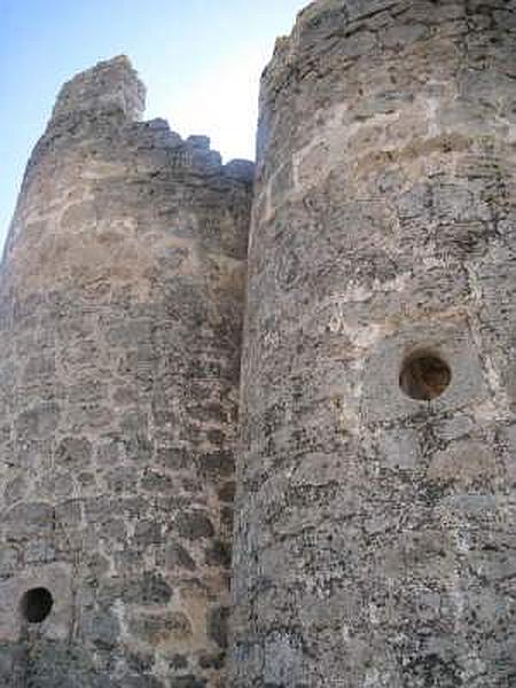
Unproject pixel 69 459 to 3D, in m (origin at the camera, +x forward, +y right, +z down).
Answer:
(4.96, -1.18, 0.72)

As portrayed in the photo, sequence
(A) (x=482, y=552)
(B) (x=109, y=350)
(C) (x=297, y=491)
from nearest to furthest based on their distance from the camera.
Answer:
(A) (x=482, y=552) < (C) (x=297, y=491) < (B) (x=109, y=350)

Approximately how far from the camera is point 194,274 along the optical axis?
5641mm

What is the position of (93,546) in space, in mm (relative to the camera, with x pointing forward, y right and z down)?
(4664, -965, 1187)

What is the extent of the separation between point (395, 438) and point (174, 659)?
6.54ft

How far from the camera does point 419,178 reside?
3889mm

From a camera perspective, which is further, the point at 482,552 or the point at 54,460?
the point at 54,460

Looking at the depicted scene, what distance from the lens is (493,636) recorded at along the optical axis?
2.82 m

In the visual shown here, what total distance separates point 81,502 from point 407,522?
2.37 m

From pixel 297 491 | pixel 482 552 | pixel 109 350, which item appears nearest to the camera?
pixel 482 552

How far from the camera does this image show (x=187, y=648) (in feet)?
14.5

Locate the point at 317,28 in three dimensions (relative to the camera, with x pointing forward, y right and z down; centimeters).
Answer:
(481, 36, -191)

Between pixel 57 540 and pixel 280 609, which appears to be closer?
pixel 280 609

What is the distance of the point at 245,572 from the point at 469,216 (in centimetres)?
198

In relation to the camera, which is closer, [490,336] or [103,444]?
[490,336]

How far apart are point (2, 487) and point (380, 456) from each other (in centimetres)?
279

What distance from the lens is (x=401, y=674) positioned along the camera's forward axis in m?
2.91

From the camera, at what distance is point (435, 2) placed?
4.45 meters

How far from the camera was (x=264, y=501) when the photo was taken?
3785 mm

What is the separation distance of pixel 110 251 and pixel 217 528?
7.03 feet

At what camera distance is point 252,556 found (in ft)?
12.3

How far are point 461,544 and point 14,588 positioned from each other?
2.84 metres

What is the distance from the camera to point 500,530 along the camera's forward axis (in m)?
2.98
